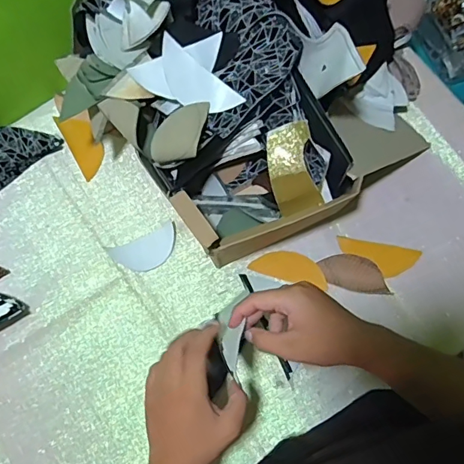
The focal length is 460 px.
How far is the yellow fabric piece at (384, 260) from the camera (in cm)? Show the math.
Opposite edges: (337, 240), (422, 254)
Actual size: about 11.2 cm
Size in pixels = sqrt((422 - 337)^2 + (254 - 240)^2) = 86 px
Depth = focal length * actual size / size in pixels = 460 * 11.2 / 86 = 59.9 cm
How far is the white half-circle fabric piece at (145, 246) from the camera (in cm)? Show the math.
Opposite edges: (109, 257), (176, 227)
Actual size: about 9.7 cm
Size in pixels = sqrt((176 - 109)^2 + (257 - 227)^2) = 73 px
Depth = focal length * actual size / size in pixels = 460 * 9.7 / 73 = 61.1 cm
